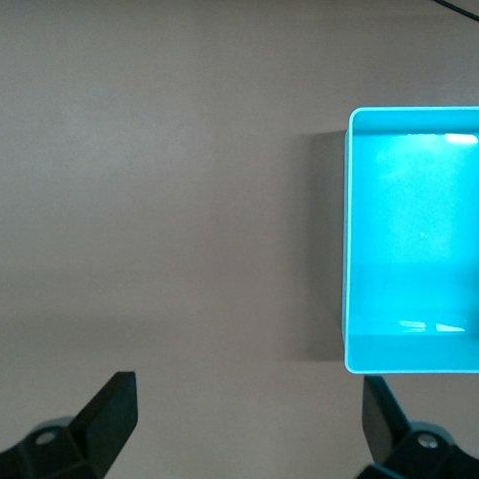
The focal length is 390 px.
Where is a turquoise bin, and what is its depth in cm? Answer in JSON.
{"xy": [440, 352], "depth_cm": 52.7}
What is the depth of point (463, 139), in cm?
53.4
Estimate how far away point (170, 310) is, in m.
0.585
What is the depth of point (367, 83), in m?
0.526
